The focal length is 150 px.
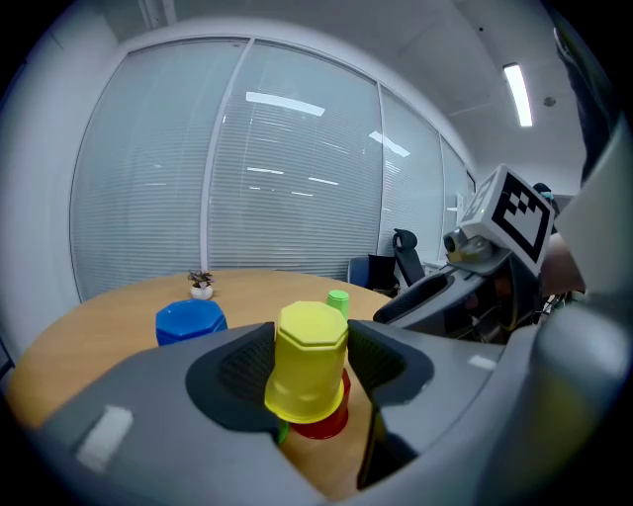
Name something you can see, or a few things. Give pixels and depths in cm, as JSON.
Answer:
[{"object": "yellow cup", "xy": [309, 366], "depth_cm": 7.6}]

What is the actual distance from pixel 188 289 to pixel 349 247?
87.4 centimetres

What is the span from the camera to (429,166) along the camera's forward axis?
1236 mm

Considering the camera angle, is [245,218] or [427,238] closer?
[245,218]

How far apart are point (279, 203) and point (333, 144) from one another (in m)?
0.52

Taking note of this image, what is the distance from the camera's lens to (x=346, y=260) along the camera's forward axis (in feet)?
3.19

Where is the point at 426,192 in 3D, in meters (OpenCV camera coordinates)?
(1.138, -0.596, 1.245)

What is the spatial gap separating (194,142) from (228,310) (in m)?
0.82

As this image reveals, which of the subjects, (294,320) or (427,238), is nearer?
(294,320)

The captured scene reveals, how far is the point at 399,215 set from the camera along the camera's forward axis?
3.624ft

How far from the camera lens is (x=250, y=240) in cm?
73.5

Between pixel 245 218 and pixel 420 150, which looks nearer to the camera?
pixel 245 218

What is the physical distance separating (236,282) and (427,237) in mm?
1705

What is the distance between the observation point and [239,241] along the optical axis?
2.347 ft

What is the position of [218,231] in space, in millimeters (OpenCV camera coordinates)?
(-478, -96, 667)

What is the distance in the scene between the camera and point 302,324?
0.08 metres

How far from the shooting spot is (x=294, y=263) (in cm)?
84.0

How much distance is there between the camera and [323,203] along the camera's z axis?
0.85 m
